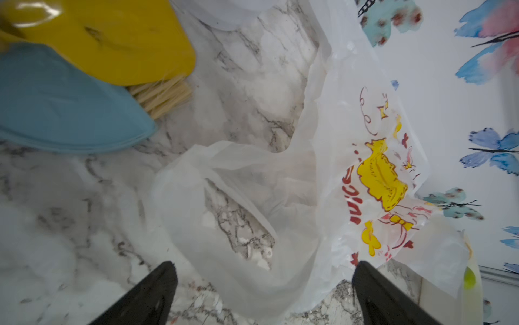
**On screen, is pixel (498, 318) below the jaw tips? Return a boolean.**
True.

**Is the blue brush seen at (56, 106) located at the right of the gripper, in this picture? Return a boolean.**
False

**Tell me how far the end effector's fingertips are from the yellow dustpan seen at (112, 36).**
It measures 6.3 in.

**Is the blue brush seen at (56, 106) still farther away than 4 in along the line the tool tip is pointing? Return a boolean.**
False

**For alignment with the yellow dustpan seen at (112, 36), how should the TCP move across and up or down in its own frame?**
The gripper should go 3.7 in left and 4.1 in up.

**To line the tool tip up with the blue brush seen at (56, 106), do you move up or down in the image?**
Nudge it up.

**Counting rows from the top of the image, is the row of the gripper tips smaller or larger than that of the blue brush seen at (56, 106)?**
The row number is larger for the gripper tips.

